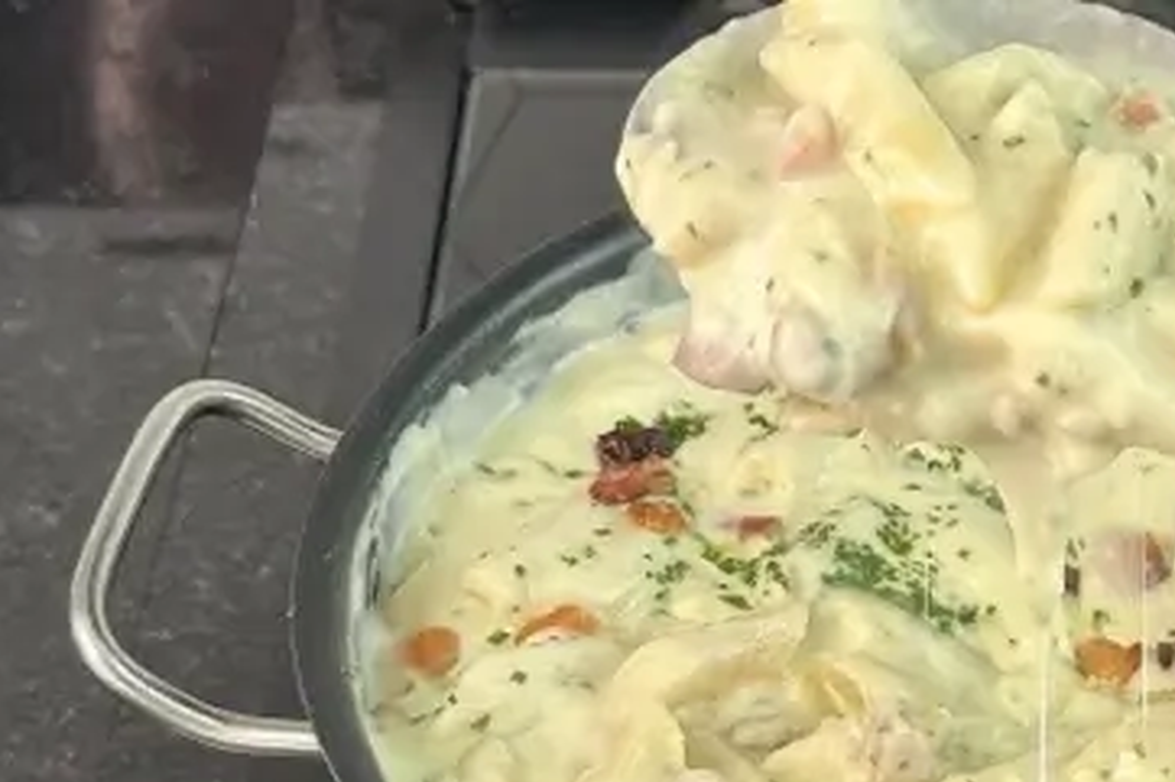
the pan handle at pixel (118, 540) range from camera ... 0.876 metres
